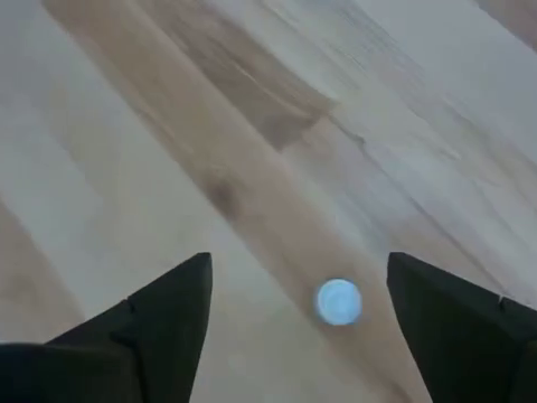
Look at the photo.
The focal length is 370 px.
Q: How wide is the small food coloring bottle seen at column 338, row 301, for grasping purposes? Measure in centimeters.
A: 1.8
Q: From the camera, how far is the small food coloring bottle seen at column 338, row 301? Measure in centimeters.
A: 13.5
